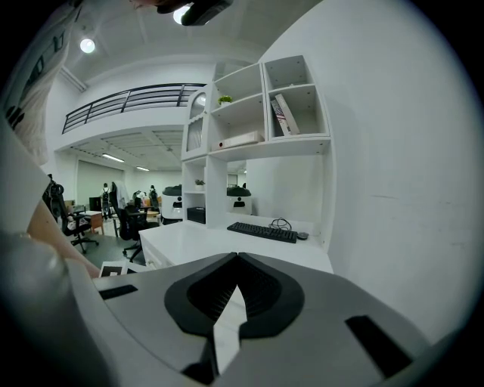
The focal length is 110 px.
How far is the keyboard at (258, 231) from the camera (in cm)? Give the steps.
Physical size ≈ 43.8 cm
Endpoints: (229, 226), (296, 238)
Size in pixels = √((296 − 229)² + (238 − 226)²) = 68 px
Depth = focal length × physical size / size in pixels = 110 × 43.8 / 68 = 70.9 cm
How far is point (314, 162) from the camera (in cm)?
78.3
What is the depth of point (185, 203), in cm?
88.5
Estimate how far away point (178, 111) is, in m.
1.958
